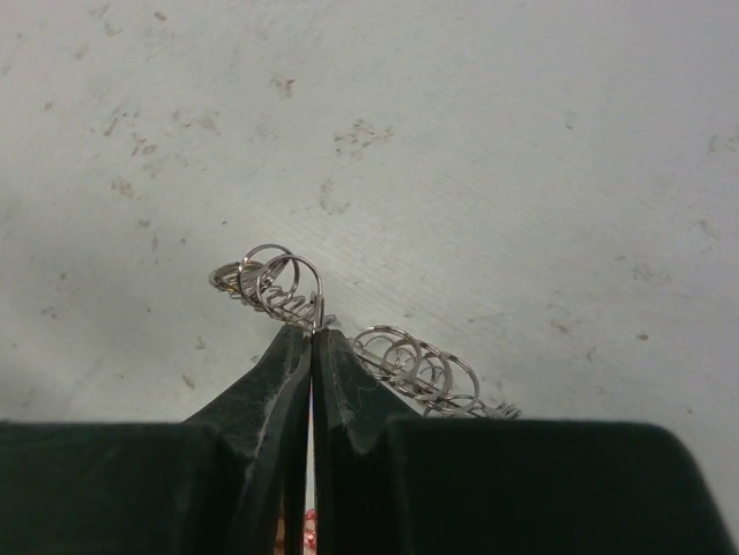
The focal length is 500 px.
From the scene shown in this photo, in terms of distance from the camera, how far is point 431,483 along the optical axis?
32 mm

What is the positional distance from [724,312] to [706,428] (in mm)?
63

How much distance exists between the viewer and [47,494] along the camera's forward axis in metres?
0.029

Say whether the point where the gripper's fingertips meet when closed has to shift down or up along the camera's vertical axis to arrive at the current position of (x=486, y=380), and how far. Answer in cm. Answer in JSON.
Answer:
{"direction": "down", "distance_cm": 4.0}

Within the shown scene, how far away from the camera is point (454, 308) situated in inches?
11.84

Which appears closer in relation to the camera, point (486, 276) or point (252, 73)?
point (486, 276)

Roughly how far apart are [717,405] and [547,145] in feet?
0.555

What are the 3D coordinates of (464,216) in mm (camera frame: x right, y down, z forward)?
(57, -37, 313)

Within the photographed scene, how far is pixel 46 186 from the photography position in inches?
13.56

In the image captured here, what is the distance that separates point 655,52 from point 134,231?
0.354m

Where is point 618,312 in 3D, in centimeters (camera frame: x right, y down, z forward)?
(13.8, 2.0, 29.2)

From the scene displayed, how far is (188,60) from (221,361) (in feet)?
0.730

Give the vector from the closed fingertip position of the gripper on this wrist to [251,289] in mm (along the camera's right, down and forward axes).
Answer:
(-57, -10, 162)

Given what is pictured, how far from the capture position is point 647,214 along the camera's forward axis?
304 millimetres

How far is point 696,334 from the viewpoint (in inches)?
11.28

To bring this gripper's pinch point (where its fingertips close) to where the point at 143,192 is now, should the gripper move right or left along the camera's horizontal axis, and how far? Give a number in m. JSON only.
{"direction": "left", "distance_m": 0.140}

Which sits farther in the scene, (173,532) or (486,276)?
(486,276)

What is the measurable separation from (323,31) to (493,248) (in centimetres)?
19.4

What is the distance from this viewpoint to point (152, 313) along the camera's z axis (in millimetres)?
316

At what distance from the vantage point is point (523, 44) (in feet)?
1.098

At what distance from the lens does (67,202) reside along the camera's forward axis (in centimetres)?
34.0

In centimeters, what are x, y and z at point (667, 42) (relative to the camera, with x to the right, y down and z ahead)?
(18.4, -14.5, 32.6)

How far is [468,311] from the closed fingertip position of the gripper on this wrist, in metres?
0.169

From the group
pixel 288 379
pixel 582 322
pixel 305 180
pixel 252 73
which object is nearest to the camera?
pixel 288 379

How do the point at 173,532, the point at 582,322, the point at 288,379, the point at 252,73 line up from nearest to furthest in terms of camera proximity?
the point at 173,532, the point at 288,379, the point at 582,322, the point at 252,73

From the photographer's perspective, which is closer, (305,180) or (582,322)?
(582,322)

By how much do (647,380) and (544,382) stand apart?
53 mm
